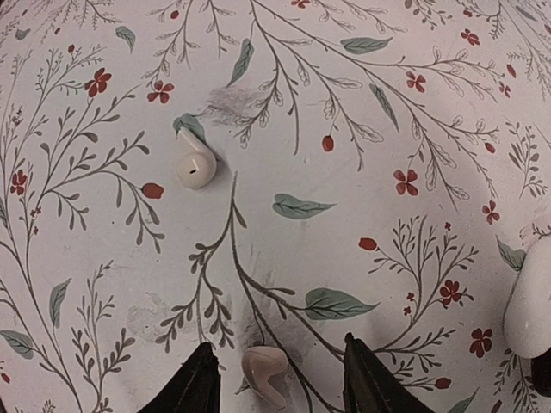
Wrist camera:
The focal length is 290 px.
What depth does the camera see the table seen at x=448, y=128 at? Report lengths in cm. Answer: It's 13.8 centimeters away.
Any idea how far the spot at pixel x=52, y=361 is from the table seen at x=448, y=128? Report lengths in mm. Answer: Somewhere around 247 millimeters.
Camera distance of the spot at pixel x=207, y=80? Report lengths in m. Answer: Close to 0.141 meters.
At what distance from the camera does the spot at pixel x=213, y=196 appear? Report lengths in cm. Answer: Roughly 12.8 centimeters from the viewpoint.
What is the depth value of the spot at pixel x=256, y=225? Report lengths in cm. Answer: It's about 12.5 centimeters away.
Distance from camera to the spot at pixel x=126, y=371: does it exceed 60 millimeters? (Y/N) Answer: Y.
